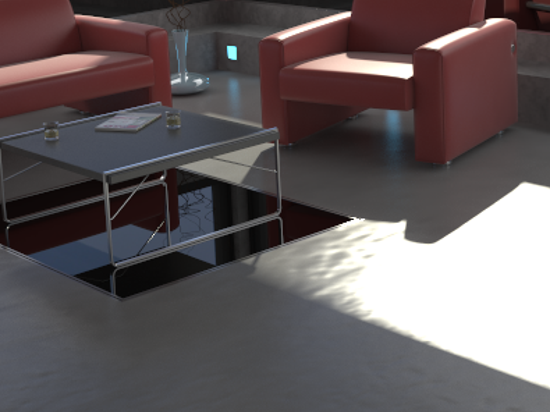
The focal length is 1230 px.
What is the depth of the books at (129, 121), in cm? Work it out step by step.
Edges: (97, 125), (159, 119)
Real size ≈ 31.7 cm
Size in the image = sqrt((159 - 97)^2 + (125 - 119)^2) = 62 px
Distance from the camera = focal length * real size / size in the image = 1230 * 31.7 / 62 = 628.9 cm
